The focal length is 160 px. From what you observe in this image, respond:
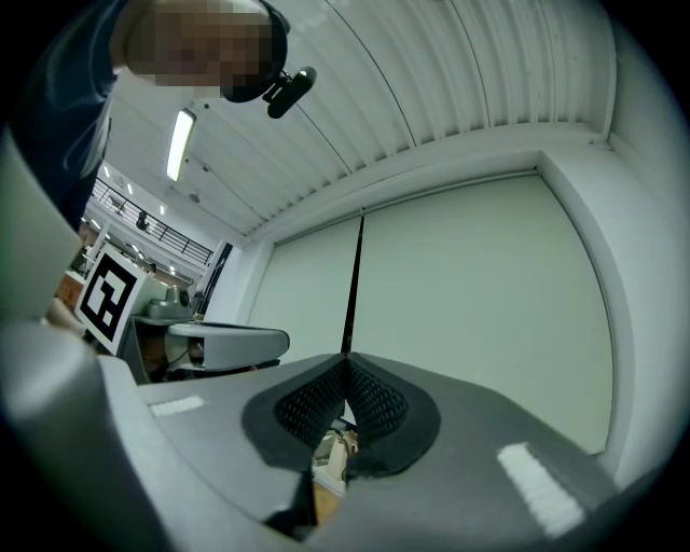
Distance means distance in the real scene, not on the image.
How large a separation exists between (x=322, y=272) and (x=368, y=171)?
3.717 ft

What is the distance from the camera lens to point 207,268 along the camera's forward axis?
597.3 cm

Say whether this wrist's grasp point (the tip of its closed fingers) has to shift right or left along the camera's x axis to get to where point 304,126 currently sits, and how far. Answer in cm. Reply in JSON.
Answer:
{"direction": "left", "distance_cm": 37.2}

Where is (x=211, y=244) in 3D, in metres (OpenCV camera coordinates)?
(-6.230, -1.254, 6.196)

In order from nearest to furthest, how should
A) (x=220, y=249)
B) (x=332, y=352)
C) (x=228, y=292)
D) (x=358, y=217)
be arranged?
(x=332, y=352)
(x=358, y=217)
(x=228, y=292)
(x=220, y=249)

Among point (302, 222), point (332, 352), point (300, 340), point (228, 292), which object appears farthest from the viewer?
point (228, 292)

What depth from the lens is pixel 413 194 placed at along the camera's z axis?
1349 millimetres

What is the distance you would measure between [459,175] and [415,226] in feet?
1.947

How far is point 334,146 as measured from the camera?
1330 mm

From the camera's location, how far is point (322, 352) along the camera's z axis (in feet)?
4.075

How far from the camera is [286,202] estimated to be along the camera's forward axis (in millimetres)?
2127

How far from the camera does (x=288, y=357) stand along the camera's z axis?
1.419m

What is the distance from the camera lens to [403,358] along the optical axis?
90.7 cm

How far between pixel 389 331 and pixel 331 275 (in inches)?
30.52

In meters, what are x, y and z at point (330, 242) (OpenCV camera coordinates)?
(-0.174, -0.331, 1.806)

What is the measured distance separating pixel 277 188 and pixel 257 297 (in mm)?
1616

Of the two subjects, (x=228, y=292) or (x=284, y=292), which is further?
(x=228, y=292)

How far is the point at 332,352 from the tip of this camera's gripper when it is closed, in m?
1.241

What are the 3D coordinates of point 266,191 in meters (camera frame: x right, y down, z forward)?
(-1.090, -1.103, 1.968)

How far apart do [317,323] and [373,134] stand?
1.790 m

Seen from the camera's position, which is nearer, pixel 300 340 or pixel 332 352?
pixel 332 352

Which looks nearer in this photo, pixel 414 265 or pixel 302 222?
pixel 414 265

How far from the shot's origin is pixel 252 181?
1.813 meters

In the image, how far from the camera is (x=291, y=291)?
71.86 inches

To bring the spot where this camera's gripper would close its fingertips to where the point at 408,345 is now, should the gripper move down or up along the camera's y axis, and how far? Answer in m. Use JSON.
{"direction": "down", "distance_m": 0.417}

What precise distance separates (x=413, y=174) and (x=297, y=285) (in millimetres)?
1628

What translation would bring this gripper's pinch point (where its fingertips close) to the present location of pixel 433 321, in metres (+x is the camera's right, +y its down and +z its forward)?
(0.547, 0.258, 0.787)
